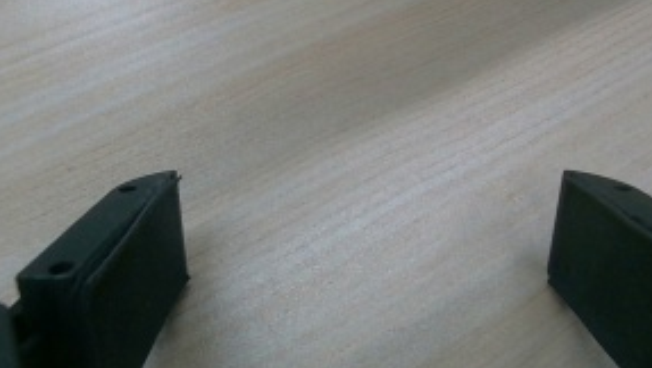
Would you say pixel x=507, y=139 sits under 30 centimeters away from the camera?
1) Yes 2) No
1
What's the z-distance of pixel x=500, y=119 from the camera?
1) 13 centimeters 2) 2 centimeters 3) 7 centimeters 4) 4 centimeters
1
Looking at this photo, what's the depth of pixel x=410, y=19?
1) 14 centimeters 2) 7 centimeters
1
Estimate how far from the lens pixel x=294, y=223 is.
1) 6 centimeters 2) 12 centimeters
2
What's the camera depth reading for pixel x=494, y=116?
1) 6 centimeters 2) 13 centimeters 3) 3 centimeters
2
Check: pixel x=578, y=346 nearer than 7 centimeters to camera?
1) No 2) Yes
1
